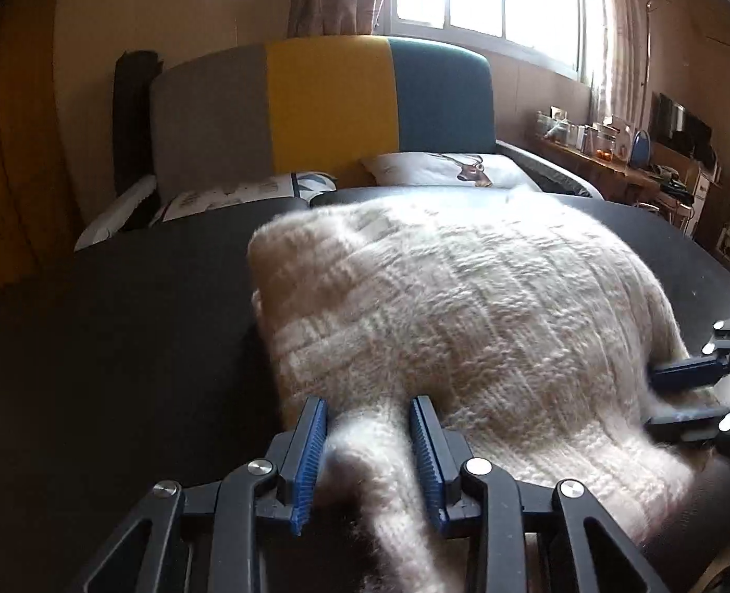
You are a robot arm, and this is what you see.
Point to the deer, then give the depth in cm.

(x=473, y=173), 80.5 cm

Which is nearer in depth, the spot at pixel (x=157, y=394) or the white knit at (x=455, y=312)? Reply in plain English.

It's the white knit at (x=455, y=312).

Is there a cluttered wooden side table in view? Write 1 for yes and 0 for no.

1

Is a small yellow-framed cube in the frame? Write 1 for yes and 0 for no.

0

